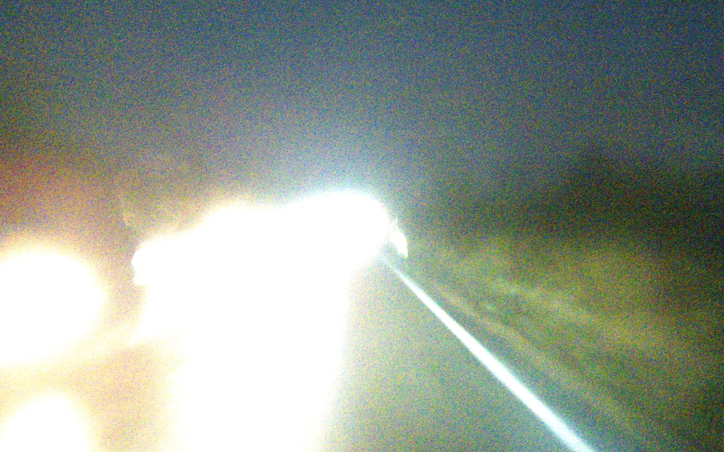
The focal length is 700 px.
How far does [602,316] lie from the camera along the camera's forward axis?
42.5ft

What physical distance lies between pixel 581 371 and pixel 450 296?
8.09m

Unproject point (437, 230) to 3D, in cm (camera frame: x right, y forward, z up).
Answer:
(432, 4010, -21)

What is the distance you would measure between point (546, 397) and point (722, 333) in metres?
4.67

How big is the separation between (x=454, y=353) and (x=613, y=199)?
24.2ft

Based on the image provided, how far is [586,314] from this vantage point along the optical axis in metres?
13.1

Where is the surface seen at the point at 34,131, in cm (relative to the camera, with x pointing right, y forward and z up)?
(-978, 2094, 270)

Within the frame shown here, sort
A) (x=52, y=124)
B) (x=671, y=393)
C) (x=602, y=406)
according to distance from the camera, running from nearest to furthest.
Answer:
(x=602, y=406), (x=671, y=393), (x=52, y=124)

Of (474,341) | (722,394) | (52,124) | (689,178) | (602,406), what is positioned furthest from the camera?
(52,124)

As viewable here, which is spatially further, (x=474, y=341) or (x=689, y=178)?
(x=689, y=178)

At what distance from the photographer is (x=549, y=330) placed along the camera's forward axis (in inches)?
431

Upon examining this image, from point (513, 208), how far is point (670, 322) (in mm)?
13914

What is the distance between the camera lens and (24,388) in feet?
24.7

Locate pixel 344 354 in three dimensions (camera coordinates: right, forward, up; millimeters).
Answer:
(-206, 8163, -1433)

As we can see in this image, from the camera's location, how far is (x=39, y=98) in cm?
2121

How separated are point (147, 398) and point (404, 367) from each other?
2.74m

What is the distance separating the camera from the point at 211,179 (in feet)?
162

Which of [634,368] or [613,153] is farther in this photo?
[613,153]

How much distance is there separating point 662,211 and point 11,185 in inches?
666

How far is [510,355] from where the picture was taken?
8265mm

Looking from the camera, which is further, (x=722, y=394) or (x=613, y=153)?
(x=613, y=153)

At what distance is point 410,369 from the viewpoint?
7427mm

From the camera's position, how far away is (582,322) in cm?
1266
